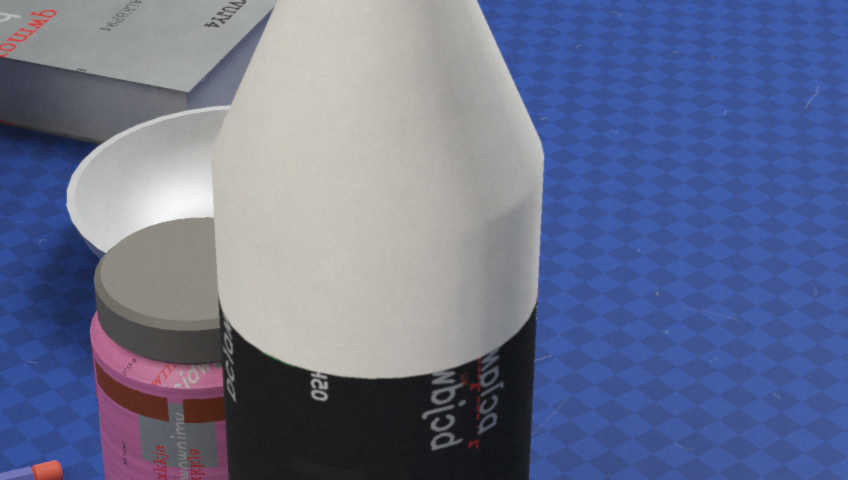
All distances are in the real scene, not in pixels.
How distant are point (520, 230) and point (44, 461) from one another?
0.268 metres

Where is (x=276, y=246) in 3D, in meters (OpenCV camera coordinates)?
(-0.032, 0.001, 0.428)

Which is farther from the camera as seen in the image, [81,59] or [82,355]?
[81,59]

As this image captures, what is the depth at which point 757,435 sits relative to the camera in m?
0.665

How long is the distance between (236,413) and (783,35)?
1.694 feet

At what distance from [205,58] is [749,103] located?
0.237 metres

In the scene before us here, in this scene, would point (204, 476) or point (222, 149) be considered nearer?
point (222, 149)

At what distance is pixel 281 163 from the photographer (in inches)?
16.66

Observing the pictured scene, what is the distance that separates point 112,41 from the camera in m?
0.835

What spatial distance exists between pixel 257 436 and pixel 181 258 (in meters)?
0.121

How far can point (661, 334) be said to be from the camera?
2.344 ft

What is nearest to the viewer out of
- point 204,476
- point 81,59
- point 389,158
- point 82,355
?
point 389,158

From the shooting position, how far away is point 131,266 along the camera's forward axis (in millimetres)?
569

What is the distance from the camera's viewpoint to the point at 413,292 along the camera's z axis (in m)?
0.428

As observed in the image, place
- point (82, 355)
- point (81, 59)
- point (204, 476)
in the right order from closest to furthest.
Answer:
1. point (204, 476)
2. point (82, 355)
3. point (81, 59)

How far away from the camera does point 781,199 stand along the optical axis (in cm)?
79.5

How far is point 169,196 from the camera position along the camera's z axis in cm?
77.4

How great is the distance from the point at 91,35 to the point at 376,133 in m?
0.449

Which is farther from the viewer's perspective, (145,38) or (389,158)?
(145,38)

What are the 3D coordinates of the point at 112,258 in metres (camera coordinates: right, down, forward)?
(-0.090, 0.005, 0.572)

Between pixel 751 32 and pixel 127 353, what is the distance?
17.76 inches

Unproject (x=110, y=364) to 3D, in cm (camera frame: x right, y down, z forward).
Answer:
(-8.9, 3.5, 56.2)

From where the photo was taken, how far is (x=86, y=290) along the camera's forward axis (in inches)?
28.95
